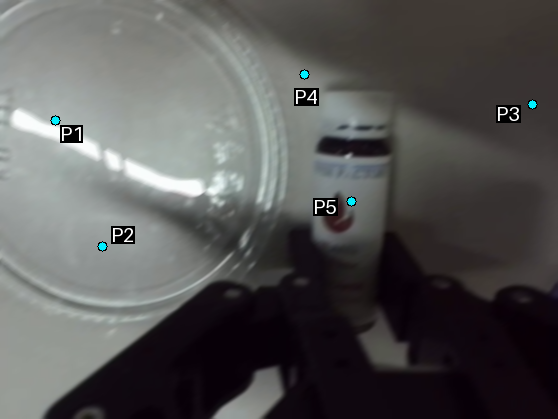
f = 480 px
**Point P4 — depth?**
about 16.2 centimeters

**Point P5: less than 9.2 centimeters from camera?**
no

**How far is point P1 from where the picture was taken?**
about 15.9 centimeters

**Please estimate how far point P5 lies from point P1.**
about 10.3 centimeters

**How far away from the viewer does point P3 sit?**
about 17.0 centimeters

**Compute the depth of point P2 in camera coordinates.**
about 17.0 centimeters

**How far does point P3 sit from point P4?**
about 8.1 centimeters

